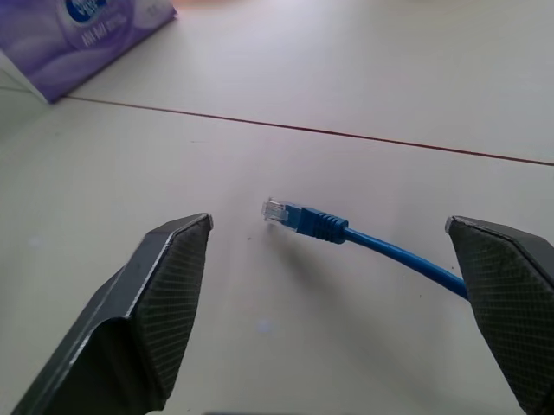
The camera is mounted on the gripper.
point <359, 249> minus point <178, 263> depth: 6.6 centimetres
point <45, 99> camera depth: 24.7 centimetres
Euclidean point <45, 99>–point <178, 263>: 24.4 centimetres
point <254, 260> distance from point <449, 163>: 10.2 centimetres
point-to-point distance point <280, 308>–point <359, 249>: 4.1 centimetres
viewer distance to point <254, 260>: 14.4 centimetres
